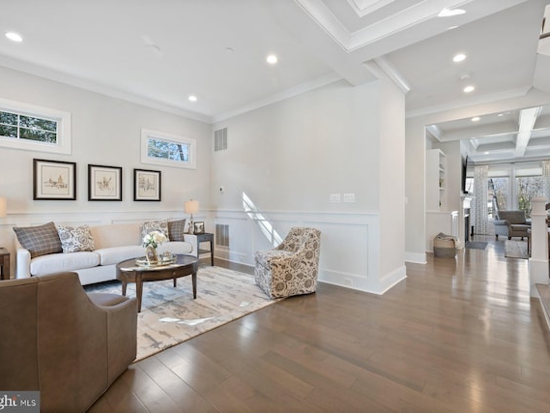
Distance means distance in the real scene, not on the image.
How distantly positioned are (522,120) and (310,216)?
4.91m

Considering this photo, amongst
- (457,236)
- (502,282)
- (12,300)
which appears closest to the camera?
(12,300)

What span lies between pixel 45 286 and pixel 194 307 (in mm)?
1992

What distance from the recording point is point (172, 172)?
18.2 feet

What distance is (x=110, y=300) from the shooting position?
195 centimetres

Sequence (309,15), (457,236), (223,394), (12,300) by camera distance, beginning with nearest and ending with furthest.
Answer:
(12,300), (223,394), (309,15), (457,236)

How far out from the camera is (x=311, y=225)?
427 centimetres

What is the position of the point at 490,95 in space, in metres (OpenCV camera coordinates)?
(3.72, -1.91, 4.42)

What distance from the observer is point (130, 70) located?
4.00m

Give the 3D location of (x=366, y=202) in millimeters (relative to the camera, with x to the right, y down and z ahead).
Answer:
(1293, -54, 3643)

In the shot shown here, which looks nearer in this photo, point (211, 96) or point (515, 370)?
point (515, 370)

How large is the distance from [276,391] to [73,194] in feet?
14.4

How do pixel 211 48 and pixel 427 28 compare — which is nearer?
pixel 427 28

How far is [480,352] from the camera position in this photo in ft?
6.86

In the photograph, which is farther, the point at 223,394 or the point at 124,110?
the point at 124,110

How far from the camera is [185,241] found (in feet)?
16.1

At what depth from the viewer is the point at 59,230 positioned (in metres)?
3.81

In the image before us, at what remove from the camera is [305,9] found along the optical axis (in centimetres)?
229

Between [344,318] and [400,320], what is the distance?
57 cm

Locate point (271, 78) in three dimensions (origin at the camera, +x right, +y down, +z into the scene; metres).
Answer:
(-0.05, -2.02, 4.16)

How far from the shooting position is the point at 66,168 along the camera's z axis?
13.9 feet

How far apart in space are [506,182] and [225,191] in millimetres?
10853

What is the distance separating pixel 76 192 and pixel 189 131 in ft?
8.04
